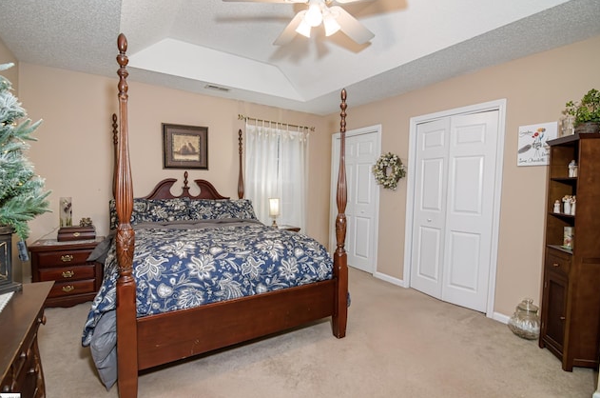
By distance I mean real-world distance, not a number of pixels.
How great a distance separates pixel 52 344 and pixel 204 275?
5.08 feet

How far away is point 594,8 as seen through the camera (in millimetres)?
2135

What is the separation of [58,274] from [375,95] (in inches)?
168

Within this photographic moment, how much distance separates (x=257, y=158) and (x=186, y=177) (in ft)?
3.55

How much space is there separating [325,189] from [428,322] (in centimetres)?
298

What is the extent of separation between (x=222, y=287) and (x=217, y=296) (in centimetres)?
7

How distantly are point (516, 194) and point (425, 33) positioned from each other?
176cm

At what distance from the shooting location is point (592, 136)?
2.15m

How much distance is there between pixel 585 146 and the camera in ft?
7.11

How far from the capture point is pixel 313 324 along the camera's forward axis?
2.94 m

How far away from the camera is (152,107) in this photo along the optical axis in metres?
4.00

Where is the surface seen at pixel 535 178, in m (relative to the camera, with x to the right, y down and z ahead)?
(2.19, -0.19, 2.85)

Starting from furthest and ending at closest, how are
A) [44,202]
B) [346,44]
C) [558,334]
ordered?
[346,44], [558,334], [44,202]

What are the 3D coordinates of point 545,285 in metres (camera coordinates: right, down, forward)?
(2.05, 0.72, 2.57)

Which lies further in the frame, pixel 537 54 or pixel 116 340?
pixel 537 54

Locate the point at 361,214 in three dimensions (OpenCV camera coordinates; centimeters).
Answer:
(96, 24, 478)

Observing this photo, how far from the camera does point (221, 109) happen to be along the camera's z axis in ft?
14.8

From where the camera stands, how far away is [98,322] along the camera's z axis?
1.82 metres

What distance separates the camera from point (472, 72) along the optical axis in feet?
10.8

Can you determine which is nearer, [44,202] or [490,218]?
[44,202]

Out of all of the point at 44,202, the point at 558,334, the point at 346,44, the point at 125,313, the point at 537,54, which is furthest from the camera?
the point at 346,44

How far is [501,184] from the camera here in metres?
3.09

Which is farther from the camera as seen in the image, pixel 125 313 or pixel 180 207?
pixel 180 207
